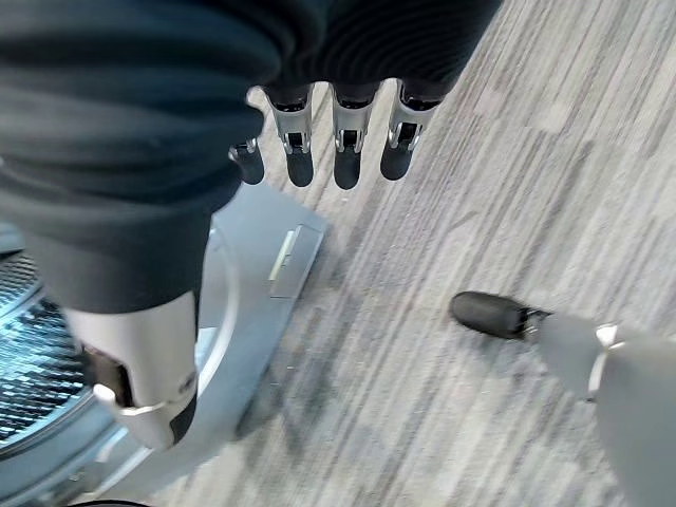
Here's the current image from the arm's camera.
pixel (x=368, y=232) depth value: 62.6 cm.
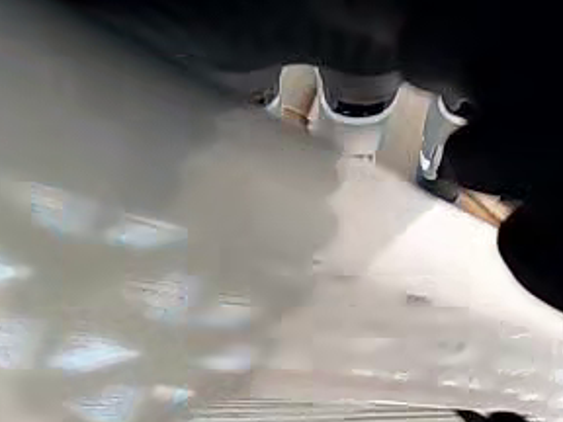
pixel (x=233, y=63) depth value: 11.7 cm.
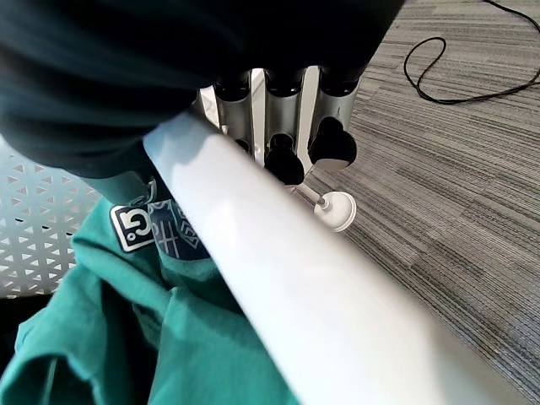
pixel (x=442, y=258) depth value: 58.8 cm.
